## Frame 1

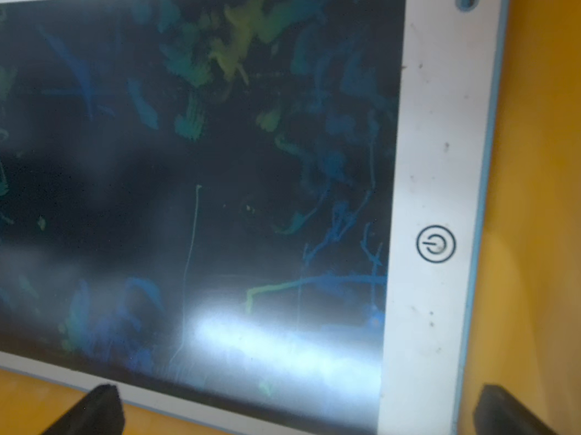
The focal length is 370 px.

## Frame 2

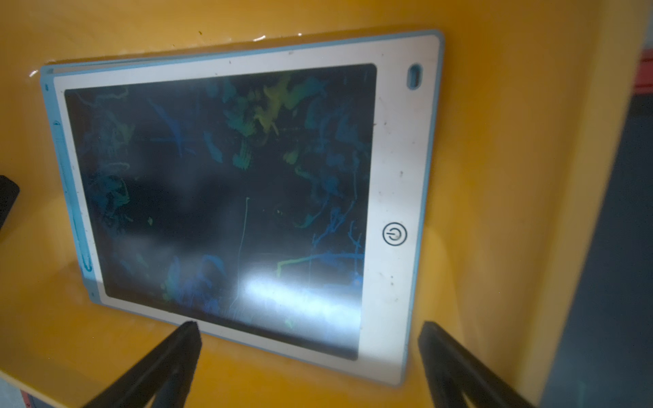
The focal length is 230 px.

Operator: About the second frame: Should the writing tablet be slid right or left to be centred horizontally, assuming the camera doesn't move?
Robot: right
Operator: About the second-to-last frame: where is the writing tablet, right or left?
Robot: left
